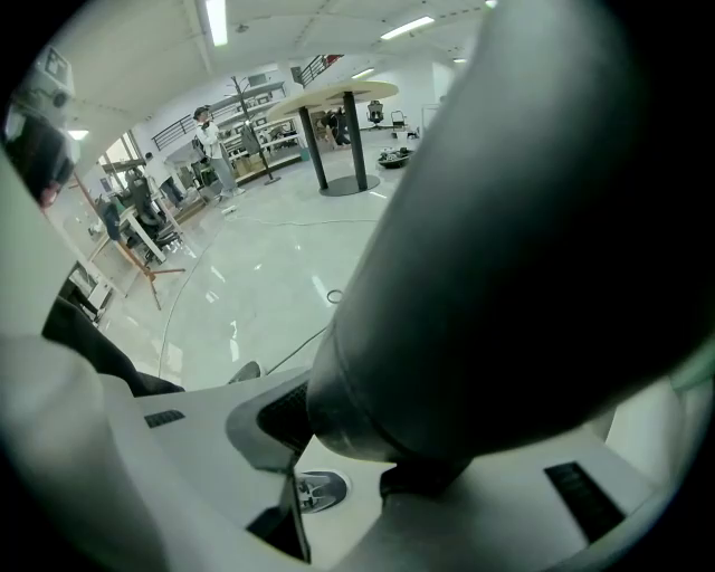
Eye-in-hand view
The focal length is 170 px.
The straight-line distance between the surface at column 257, row 219 and the surface at column 322, row 168 is 752 millimeters.
Going straight from the surface at column 274, row 194 to the surface at column 308, row 304 covers 1751 millimeters.
The distance from the camera to the surface at column 274, row 194 comes out to 1755 millimeters.
Behind the surface at column 308, row 304, at a greater camera distance, sits the surface at column 220, row 276, by 249 millimeters.
The surface at column 220, row 276 lies at a distance from the surface at column 223, row 337 of about 489 millimeters.
